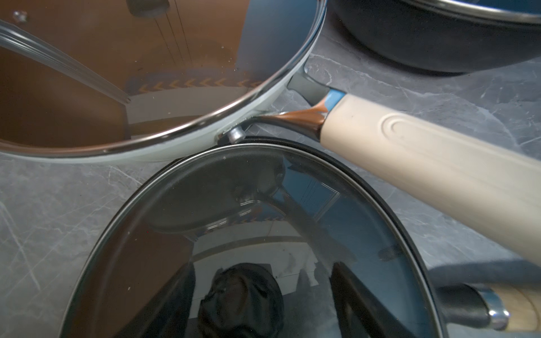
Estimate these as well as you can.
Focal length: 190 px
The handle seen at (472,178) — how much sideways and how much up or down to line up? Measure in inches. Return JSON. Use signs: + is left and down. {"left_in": -3.1, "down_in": -2.0}
